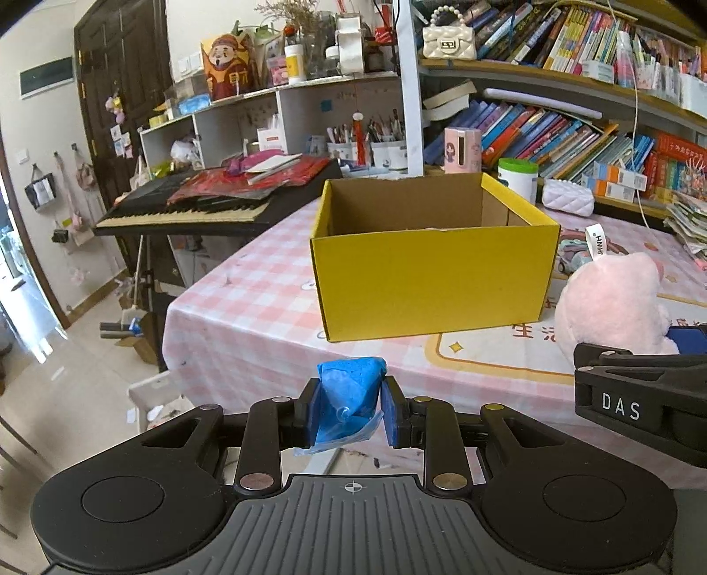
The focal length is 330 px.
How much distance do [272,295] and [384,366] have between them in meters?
0.310

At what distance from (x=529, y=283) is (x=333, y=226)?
11.64 inches

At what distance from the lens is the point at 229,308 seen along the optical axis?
420mm

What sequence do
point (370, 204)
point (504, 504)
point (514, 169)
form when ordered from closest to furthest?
point (504, 504), point (370, 204), point (514, 169)

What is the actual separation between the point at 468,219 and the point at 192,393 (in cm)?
56.7

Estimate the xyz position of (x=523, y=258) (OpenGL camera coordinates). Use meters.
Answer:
(0.165, 0.046, -0.292)

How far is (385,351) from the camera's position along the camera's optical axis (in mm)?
331

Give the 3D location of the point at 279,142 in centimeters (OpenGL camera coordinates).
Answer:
(-24.8, 53.0, -96.8)

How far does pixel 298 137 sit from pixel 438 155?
0.463 m

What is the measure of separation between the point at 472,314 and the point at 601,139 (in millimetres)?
707

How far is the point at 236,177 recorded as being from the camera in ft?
2.702

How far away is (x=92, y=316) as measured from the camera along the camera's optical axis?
1.888 metres

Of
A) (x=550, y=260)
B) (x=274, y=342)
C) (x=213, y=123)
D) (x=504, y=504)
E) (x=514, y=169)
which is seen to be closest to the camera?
(x=504, y=504)

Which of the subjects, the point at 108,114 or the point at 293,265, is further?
the point at 108,114

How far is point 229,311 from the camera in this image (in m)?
0.415

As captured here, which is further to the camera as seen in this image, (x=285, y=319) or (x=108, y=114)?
(x=108, y=114)

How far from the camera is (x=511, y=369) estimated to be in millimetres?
291

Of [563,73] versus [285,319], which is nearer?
[285,319]

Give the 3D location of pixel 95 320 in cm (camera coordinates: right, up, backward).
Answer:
(-188.0, -11.5, -183.8)

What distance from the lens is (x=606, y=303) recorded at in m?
0.141

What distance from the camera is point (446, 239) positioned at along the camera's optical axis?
0.280 metres

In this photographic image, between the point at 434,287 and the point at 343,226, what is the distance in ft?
0.756

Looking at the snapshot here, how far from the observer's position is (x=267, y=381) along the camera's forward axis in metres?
0.423
